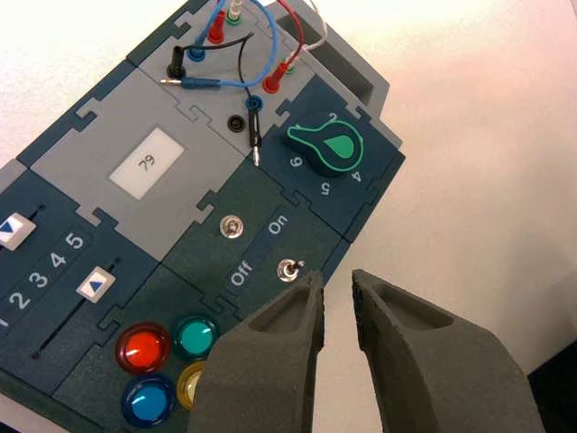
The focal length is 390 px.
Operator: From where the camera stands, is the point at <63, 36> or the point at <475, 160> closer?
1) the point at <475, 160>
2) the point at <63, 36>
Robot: 2)
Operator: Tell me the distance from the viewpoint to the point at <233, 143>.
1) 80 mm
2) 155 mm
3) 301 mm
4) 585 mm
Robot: 3)
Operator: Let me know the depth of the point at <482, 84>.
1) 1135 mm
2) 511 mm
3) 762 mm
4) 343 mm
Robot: 2)
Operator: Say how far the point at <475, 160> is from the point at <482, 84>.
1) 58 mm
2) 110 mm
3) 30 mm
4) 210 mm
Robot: 2)
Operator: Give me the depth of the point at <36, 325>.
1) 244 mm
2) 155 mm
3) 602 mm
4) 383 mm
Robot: 1)
